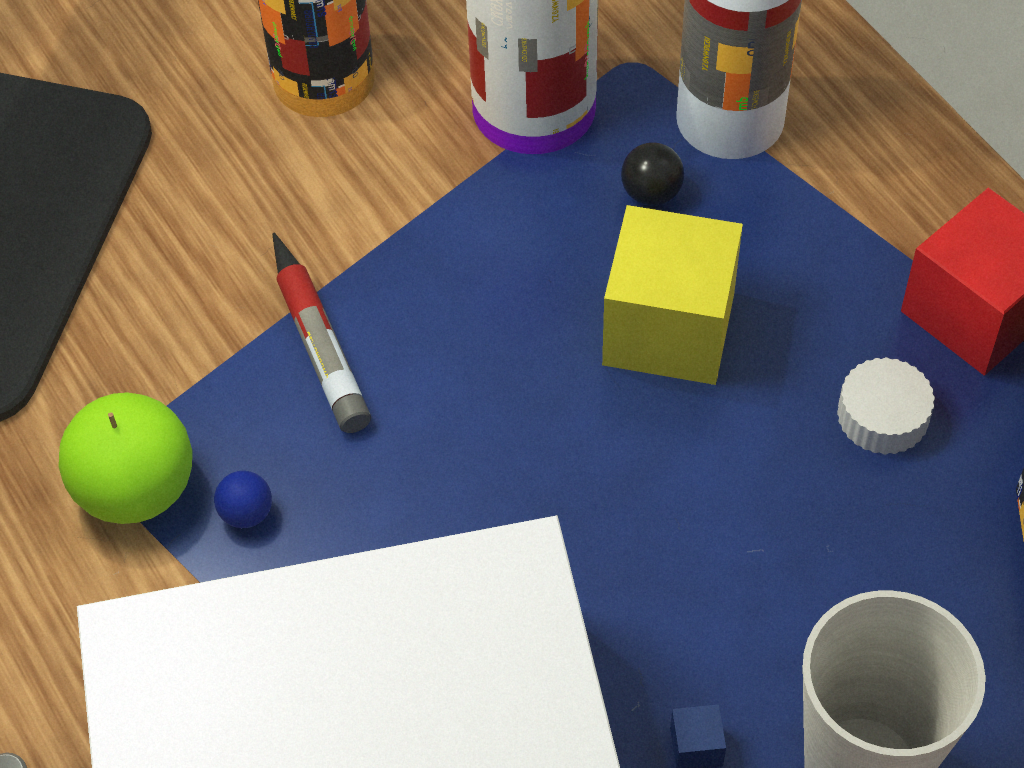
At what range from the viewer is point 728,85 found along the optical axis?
1.057 meters

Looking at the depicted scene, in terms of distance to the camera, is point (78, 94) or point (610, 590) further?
point (78, 94)

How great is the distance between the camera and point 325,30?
1073 millimetres

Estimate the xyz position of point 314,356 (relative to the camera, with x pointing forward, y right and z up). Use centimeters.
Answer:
(102.4, -10.0, 1.4)

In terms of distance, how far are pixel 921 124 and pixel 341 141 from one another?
322 mm

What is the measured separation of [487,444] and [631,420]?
0.241 feet

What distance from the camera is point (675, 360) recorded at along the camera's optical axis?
1.015 m

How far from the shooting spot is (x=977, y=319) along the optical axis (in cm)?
99.9

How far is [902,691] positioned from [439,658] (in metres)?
0.209

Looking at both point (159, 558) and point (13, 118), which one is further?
point (13, 118)

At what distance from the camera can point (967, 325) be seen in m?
1.008

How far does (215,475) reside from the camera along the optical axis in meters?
1.002

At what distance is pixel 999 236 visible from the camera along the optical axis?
100.4 centimetres

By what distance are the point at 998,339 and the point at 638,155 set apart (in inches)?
8.33

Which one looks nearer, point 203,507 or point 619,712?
point 619,712

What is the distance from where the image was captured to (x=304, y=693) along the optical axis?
2.760 ft

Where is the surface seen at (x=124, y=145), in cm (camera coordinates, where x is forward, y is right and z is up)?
(110.9, -21.3, 13.1)
